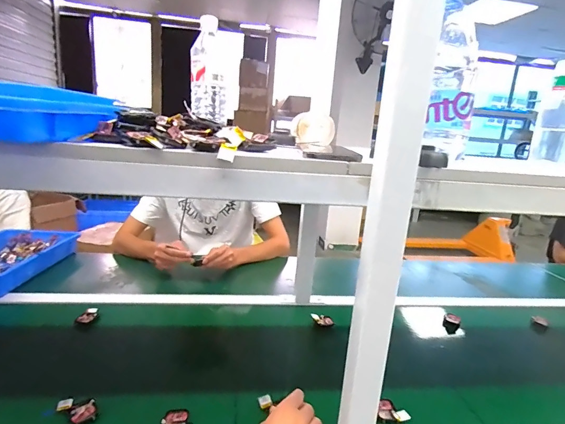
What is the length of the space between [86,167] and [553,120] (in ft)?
2.661

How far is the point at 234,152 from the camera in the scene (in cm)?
39.4

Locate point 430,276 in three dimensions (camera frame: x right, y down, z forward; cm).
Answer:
(50.3, 21.7, 115.7)

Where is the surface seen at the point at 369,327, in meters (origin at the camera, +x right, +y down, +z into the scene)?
(0.110, 0.146, 0.433)

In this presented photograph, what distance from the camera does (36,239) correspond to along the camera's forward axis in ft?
3.624

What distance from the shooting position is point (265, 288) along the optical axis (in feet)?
3.980

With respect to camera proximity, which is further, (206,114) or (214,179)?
(206,114)

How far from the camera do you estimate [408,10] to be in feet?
1.133

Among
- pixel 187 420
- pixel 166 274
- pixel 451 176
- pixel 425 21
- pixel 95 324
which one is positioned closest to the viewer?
pixel 425 21

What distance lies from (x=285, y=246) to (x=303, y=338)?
427mm

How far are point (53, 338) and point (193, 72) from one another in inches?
24.18

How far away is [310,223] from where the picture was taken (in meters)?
0.850

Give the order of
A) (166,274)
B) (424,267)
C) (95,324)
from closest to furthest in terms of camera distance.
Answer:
(95,324) < (166,274) < (424,267)

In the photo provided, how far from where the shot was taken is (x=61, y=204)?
251.6cm

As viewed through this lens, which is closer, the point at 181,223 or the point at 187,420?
the point at 187,420

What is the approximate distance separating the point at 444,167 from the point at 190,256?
2.390 feet

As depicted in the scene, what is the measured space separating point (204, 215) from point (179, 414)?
0.738 meters

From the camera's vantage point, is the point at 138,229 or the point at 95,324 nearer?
the point at 95,324

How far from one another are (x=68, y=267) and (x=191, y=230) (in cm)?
37.9

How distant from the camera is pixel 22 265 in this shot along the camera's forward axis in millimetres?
860

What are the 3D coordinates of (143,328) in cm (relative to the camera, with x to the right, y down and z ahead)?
(-31.3, 26.1, 77.5)

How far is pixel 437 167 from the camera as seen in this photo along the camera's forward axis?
1.408ft

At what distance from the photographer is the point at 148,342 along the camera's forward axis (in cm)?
78.4
